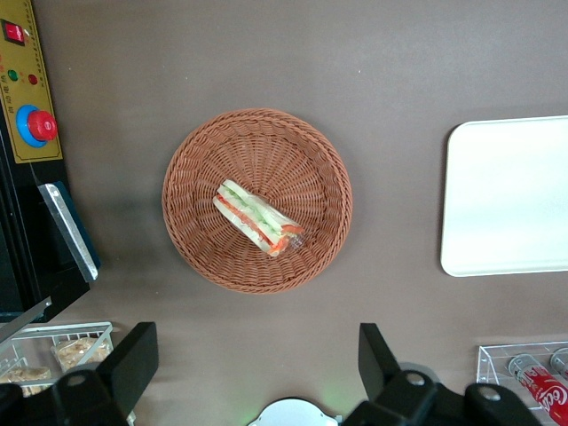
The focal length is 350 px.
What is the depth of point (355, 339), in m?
0.66
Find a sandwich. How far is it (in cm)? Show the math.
Location: (257, 217)
Edge pixels: (245, 235), (267, 203)
Size in the image = sqrt((267 - 245)^2 + (235 - 203)^2) = 39 px
True size: about 5.7 cm
Depth = focal length * true size / size in the image = 350 * 5.7 / 39 = 51.2 cm
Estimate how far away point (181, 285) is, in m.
0.63
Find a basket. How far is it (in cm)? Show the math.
Location: (292, 155)
Edge pixels: (173, 243), (340, 159)
Size in the image = sqrt((340 - 173)^2 + (243 - 159)^2) = 187 px
True size: about 29.3 cm
Depth = focal length * true size / size in the image = 350 * 29.3 / 187 = 54.8 cm
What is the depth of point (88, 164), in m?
0.57
